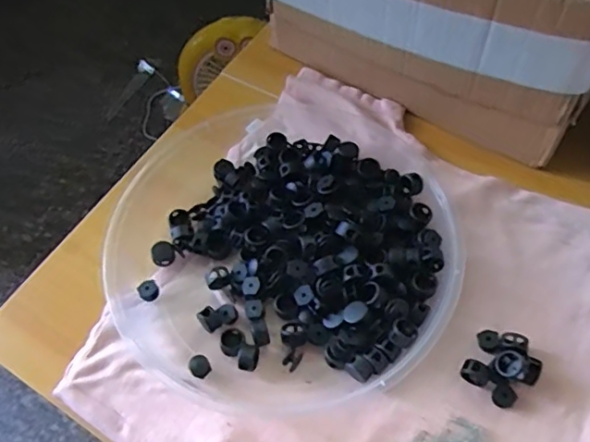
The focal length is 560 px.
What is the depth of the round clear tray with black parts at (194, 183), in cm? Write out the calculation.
Edge pixels: (102, 259), (465, 261)
Actual size ≈ 25.8 cm
Apparent size = √((465 − 102)² + (261 − 259)²) = 363 px
Distance = focal length × actual size ÷ apparent size = 560 × 25.8 ÷ 363 = 39.8 cm
